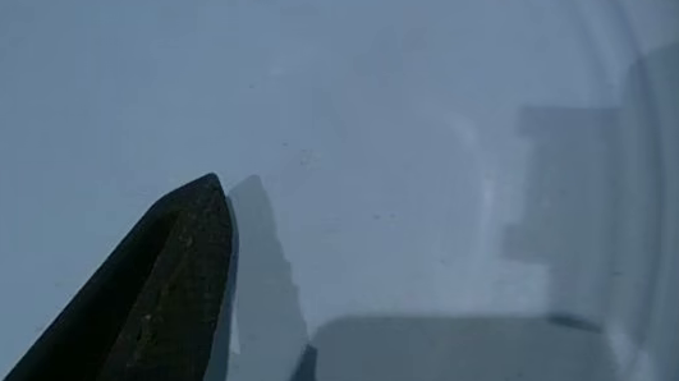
- please estimate depth for the light-blue plate @ <178, 44>
In m, please.
- 0.161 metres.
- please estimate depth for point <352, 264>
In m, please.
- 0.137 metres.
- please estimate depth for point <631, 257>
In m, please.
- 0.122 metres.
- please estimate depth for point <463, 198>
In m, please.
- 0.136 metres.
- please estimate depth for point <677, 278>
In m, please.
- 0.116 metres.
